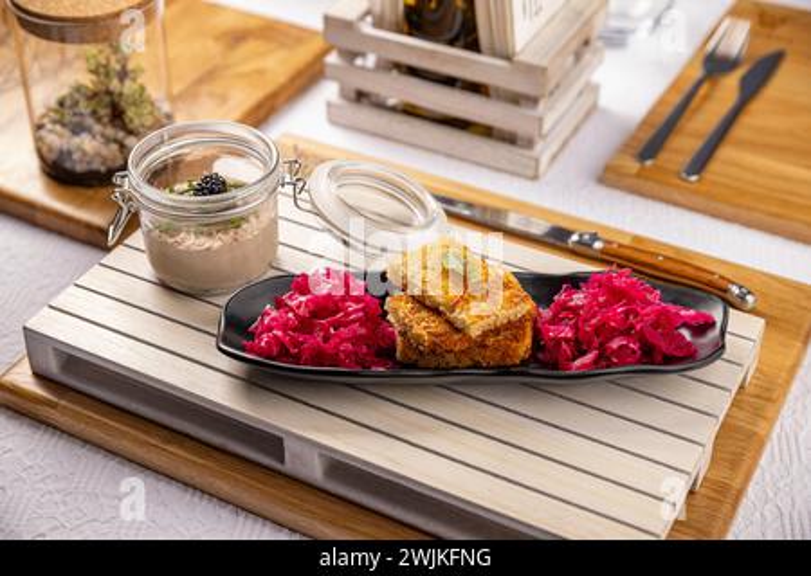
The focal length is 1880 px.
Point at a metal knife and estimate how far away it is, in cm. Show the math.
Pixel: (604, 249)
Edge pixels: (435, 195), (756, 299)
Span in the image = sqrt((756 - 435)^2 + (299 - 195)^2) = 337 px
True span ≈ 20.0 cm
Distance = focal length * true span / span in the image = 1880 * 20.0 / 337 = 111.6 cm
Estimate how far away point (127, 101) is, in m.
1.204
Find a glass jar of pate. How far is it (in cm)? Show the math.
Pixel: (204, 204)
Edge pixels: (182, 123), (226, 290)
Span in the image = sqrt((226 - 182)^2 + (290 - 123)^2) = 173 px
True span ≈ 9.6 cm
Distance = focal length * true span / span in the image = 1880 * 9.6 / 173 = 104.3 cm
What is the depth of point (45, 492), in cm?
100.1
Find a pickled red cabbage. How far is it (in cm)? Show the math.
Pixel: (613, 324)
Edge pixels: (536, 328), (714, 321)
Span in the image = sqrt((714 - 536)^2 + (328 - 321)^2) = 178 px
True span ≈ 9.4 cm
Distance = focal length * true span / span in the image = 1880 * 9.4 / 178 = 99.3 cm
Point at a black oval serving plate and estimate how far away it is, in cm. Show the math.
Pixel: (530, 283)
Edge pixels: (217, 337), (725, 333)
Span in the image = sqrt((725 - 217)^2 + (337 - 333)^2) = 508 px
True span ≈ 27.8 cm
Distance = focal length * true span / span in the image = 1880 * 27.8 / 508 = 102.9 cm
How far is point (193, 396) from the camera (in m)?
0.993
